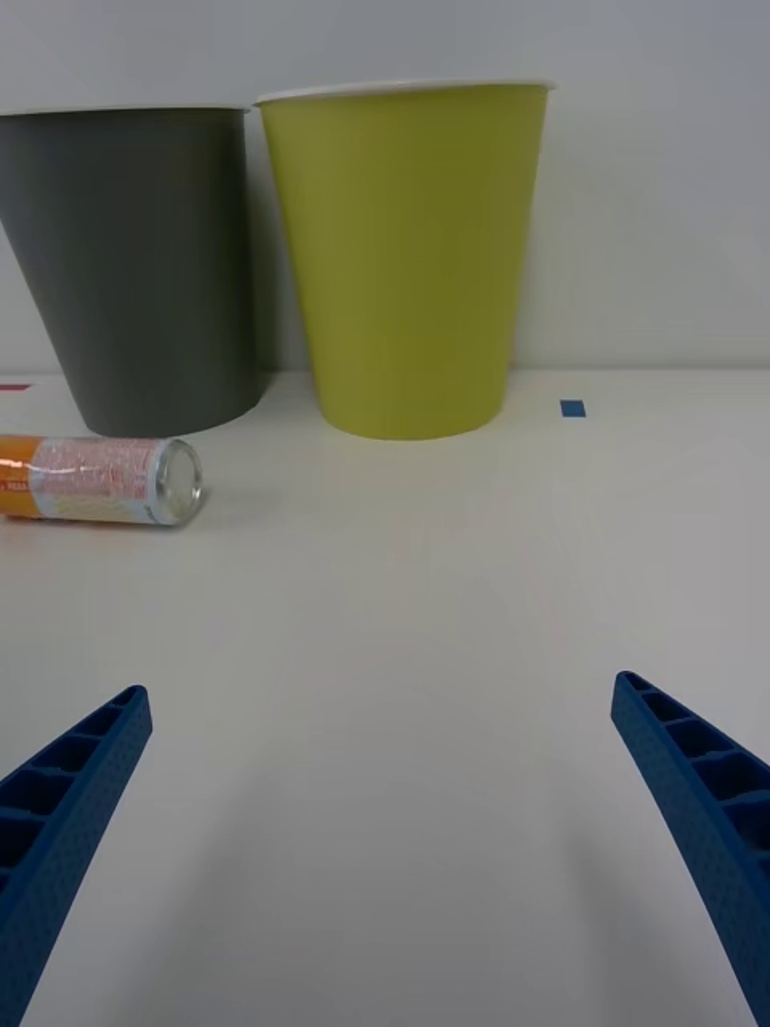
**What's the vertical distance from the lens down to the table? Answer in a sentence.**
It's 20 cm up.

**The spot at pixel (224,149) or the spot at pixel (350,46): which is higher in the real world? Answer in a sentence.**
The spot at pixel (350,46) is higher.

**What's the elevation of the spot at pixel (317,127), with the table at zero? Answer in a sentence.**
Its height is 21 cm.

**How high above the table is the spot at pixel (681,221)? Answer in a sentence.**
It's 13 cm up.

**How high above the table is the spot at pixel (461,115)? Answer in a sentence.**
It's 21 cm up.

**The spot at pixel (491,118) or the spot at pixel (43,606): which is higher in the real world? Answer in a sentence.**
The spot at pixel (491,118) is higher.

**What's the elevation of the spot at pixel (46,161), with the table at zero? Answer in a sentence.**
It's 20 cm up.

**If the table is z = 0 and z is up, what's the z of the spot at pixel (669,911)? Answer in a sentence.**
It's 0 cm up.

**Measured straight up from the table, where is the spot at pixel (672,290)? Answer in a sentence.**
Its height is 7 cm.

